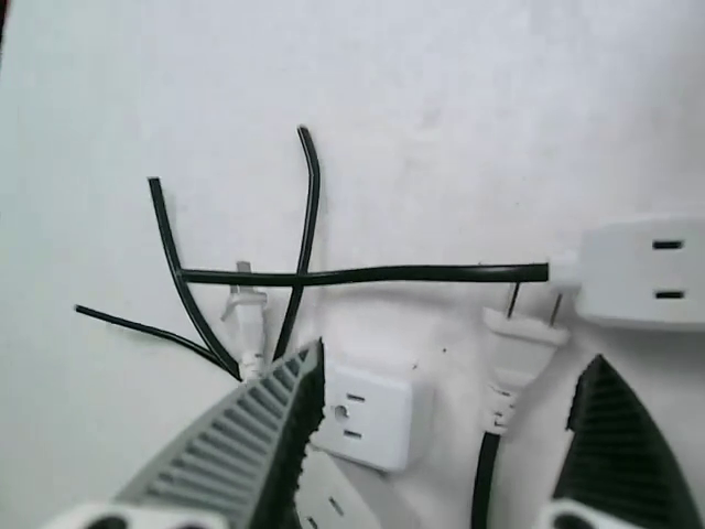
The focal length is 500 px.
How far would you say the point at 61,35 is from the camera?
0.721 feet

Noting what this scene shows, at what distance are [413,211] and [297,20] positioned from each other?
0.077m

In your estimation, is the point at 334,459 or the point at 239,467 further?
the point at 334,459

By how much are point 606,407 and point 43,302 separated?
0.744ft

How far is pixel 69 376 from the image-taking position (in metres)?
0.222

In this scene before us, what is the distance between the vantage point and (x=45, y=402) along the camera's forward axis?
0.229 meters

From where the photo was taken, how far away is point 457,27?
0.148 metres

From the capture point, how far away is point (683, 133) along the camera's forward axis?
0.126m

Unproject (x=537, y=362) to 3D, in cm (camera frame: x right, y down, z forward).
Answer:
(5.5, 2.9, 14.2)

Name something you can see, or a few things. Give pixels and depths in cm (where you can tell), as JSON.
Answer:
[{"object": "white two-prong plug", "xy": [525, 333], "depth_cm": 14.2}, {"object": "black cord", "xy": [365, 277]}, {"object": "white outlet block", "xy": [644, 270], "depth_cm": 13.0}, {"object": "white cube socket", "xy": [369, 412], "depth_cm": 16.1}]

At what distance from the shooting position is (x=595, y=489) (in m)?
0.084

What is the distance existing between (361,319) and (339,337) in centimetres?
1.1

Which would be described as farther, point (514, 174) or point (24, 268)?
point (24, 268)

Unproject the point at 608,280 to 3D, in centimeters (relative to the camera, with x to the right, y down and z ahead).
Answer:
(7.1, 0.6, 13.3)

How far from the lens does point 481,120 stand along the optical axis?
0.146m

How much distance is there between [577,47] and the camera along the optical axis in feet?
0.443

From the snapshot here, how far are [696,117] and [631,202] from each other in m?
0.025

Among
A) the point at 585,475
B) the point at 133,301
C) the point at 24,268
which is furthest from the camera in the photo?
the point at 24,268
